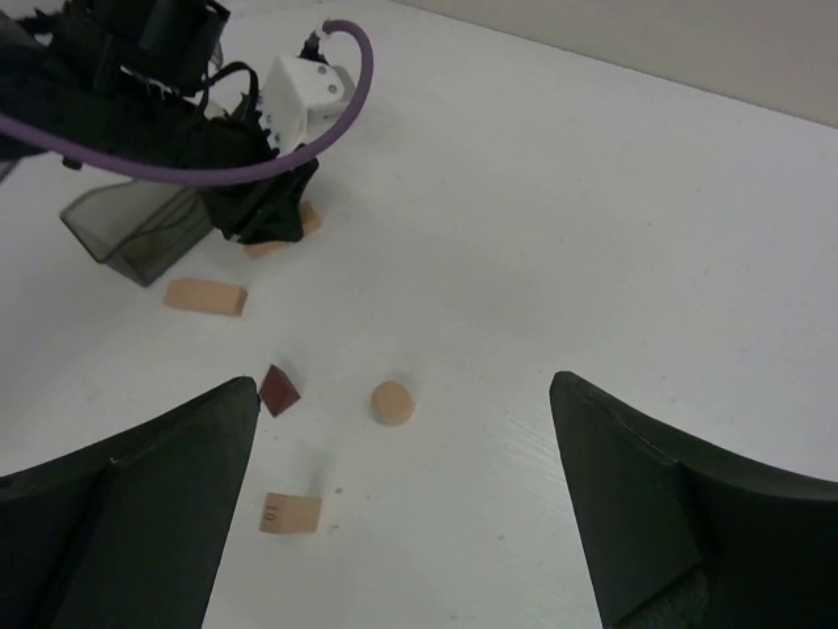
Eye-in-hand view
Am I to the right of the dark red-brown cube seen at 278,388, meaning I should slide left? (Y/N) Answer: Y.
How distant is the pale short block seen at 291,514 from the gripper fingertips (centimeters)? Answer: 24.6 cm.
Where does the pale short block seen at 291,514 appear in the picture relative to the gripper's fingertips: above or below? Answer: Below.
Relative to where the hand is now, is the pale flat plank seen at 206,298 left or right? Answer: Left.
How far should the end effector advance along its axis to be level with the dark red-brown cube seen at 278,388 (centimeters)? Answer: 14.9 cm.
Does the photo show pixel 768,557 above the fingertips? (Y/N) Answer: N.
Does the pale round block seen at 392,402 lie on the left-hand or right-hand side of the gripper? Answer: Left.
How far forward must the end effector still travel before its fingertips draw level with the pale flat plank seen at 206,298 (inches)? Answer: 9.4 in.
